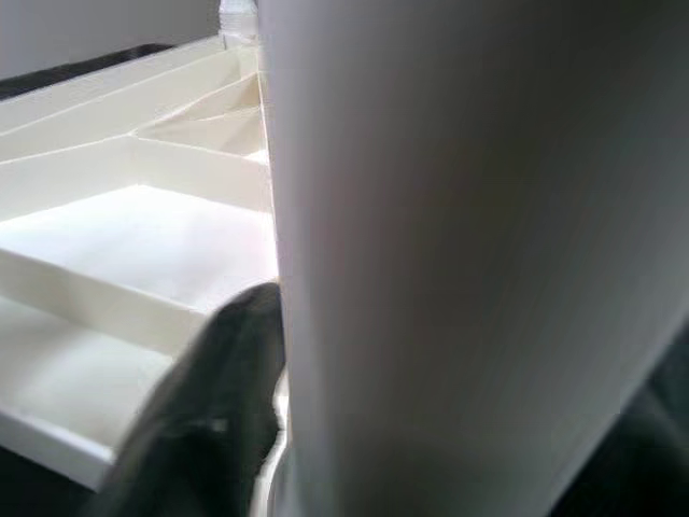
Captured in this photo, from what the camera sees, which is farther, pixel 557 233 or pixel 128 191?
pixel 128 191

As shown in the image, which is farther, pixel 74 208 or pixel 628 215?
pixel 74 208

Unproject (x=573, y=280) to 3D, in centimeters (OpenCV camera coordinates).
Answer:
(2.9, 0.4, 5.5)

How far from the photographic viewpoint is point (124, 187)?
0.26 meters

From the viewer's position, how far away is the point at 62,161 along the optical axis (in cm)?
24.2

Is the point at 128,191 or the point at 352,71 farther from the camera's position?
the point at 128,191

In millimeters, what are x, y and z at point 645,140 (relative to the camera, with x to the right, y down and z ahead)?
(33, -12, 48)

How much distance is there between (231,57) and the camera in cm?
43.4

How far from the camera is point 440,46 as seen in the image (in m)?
0.05

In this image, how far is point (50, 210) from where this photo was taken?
234 millimetres

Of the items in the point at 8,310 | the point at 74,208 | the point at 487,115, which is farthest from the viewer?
the point at 74,208

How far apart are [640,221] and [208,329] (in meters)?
0.06

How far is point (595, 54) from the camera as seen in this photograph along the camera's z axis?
4.4cm

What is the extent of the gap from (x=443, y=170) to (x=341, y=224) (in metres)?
0.02

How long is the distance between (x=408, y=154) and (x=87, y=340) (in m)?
0.15

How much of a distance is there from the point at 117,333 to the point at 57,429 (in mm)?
53

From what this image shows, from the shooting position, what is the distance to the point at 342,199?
0.06 metres

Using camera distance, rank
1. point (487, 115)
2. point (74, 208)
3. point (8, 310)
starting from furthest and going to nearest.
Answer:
point (74, 208), point (8, 310), point (487, 115)

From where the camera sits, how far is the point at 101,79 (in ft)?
1.12

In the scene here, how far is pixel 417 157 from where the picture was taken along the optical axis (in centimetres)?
5.3

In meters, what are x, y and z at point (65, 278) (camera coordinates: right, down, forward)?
(-0.109, 0.010, 0.168)

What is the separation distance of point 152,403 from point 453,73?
59 mm

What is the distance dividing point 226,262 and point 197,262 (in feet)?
0.04
